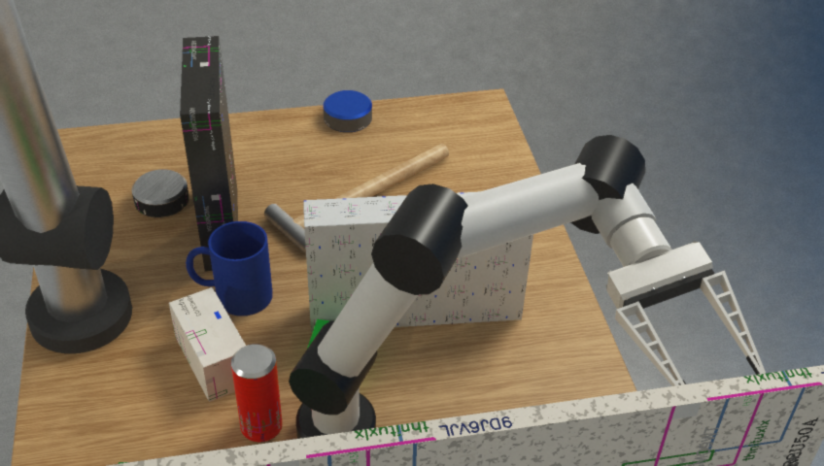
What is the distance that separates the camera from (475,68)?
314.6cm

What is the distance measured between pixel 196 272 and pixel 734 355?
1333 mm

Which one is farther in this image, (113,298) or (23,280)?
(23,280)

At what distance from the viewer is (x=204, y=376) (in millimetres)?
1304

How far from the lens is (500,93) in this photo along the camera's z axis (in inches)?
73.59

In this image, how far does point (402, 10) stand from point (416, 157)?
1810 mm

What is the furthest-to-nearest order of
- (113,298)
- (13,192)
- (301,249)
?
(301,249) > (113,298) > (13,192)

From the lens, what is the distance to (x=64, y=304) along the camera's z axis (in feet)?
4.480

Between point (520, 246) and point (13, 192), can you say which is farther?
point (520, 246)

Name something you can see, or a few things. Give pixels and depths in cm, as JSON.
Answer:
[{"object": "mug", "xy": [237, 277], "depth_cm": 140.0}, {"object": "can", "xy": [257, 392], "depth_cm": 122.4}]

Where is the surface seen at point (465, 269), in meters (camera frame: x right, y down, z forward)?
(0.072, 0.049, 1.379)

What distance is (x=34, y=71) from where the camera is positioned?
113.1 centimetres

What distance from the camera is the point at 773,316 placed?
7.909ft

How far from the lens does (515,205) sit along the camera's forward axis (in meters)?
1.043

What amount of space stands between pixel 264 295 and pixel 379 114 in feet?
1.624

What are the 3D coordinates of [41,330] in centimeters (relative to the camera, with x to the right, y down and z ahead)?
(-49.6, 13.1, 137.8)

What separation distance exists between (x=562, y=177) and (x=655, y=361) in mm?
217

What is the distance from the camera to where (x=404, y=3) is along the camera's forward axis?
11.224ft
